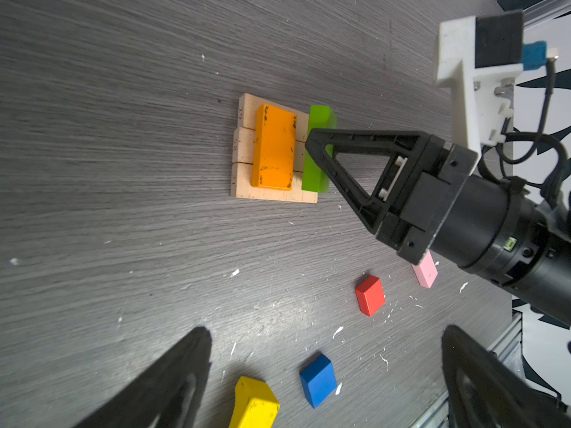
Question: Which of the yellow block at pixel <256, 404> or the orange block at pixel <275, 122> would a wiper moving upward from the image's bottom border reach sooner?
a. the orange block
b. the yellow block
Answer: b.

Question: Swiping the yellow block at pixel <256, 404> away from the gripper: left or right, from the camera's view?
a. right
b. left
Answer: b.

